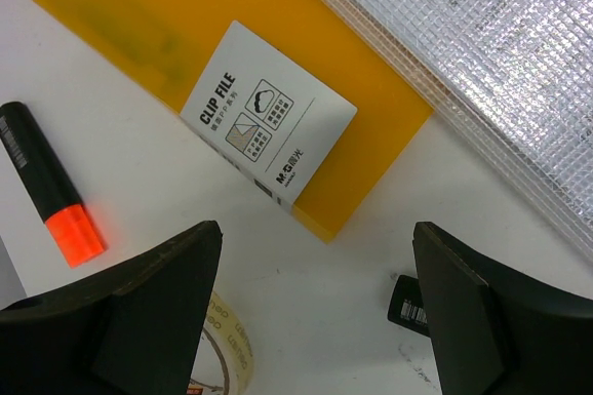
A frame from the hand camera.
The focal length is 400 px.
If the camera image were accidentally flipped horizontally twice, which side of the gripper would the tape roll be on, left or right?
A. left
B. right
A
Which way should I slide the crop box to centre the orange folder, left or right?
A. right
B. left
B
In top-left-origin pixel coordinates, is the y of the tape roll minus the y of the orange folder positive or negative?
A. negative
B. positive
B
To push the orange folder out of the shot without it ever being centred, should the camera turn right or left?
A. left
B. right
B
